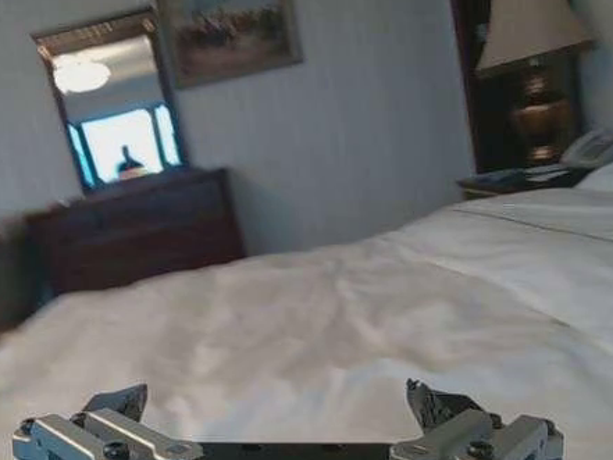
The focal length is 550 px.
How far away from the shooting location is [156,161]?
336.6cm

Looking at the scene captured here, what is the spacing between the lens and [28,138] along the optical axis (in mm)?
3276

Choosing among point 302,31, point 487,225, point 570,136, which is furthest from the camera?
point 302,31

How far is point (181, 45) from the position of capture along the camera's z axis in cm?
331.7

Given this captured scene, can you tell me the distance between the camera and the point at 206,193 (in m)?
2.994

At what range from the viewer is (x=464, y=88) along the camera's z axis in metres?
3.509

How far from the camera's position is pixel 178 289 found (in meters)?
1.384

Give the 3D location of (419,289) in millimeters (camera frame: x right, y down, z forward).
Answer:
(205, 112, 1024)

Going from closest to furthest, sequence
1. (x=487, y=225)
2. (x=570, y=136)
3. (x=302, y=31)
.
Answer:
1. (x=487, y=225)
2. (x=570, y=136)
3. (x=302, y=31)

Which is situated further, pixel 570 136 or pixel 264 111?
pixel 264 111

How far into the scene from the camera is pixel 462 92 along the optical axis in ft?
11.674

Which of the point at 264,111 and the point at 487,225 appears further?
the point at 264,111

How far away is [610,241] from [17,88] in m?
3.366

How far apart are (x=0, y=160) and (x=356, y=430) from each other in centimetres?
340.2

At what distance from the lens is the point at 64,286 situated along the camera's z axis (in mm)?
2970

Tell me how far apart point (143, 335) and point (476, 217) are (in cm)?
78.5

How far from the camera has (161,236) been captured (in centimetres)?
299.2

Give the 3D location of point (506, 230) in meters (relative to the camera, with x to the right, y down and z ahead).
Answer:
(0.391, 0.002, 1.116)

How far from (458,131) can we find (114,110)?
214.5 cm

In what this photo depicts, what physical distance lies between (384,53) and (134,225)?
184.4 cm

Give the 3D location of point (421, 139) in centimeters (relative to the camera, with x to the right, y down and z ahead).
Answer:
(71.7, -56.4, 356.9)

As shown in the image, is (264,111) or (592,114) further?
(264,111)

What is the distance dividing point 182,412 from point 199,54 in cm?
299.8
